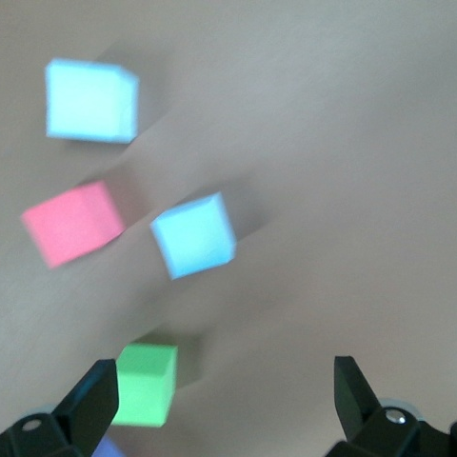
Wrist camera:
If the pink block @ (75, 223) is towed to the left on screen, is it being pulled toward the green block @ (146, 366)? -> no
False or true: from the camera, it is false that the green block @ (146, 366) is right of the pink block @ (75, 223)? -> false
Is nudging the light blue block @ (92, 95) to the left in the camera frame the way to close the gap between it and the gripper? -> no
